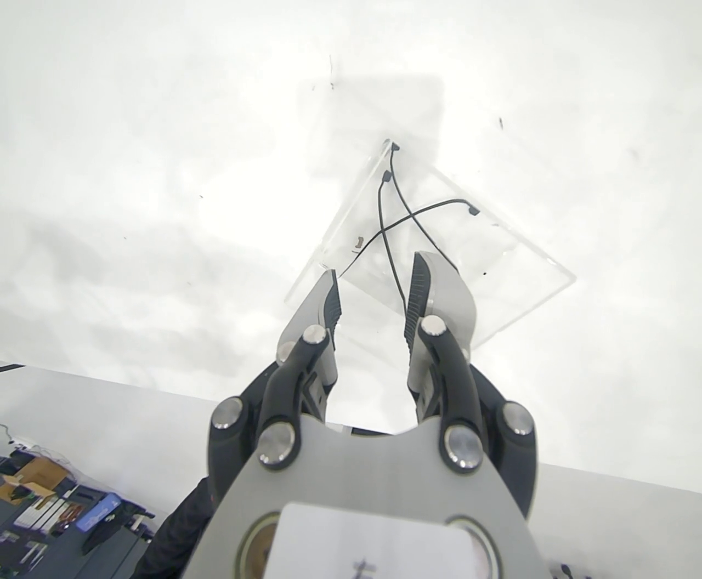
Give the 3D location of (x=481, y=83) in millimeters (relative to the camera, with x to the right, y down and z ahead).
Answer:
(46, -79, 103)

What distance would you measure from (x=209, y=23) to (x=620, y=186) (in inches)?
7.84

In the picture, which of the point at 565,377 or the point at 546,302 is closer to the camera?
the point at 546,302

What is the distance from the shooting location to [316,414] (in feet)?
0.24

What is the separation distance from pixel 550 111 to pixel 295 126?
4.53 inches

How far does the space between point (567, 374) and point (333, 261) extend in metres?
0.19

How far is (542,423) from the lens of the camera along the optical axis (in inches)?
8.27

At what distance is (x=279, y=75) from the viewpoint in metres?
0.11

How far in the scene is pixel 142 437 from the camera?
6.553ft

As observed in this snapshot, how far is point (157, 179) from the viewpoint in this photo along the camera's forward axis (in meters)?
0.15

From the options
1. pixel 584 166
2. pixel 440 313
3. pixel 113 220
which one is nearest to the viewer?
pixel 440 313

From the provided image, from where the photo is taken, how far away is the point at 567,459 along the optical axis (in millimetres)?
230

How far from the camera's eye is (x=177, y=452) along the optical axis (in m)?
2.03

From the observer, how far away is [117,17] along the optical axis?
110 millimetres

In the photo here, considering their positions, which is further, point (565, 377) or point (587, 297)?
point (565, 377)

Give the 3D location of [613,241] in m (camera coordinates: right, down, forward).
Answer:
(0.125, -0.015, 0.126)
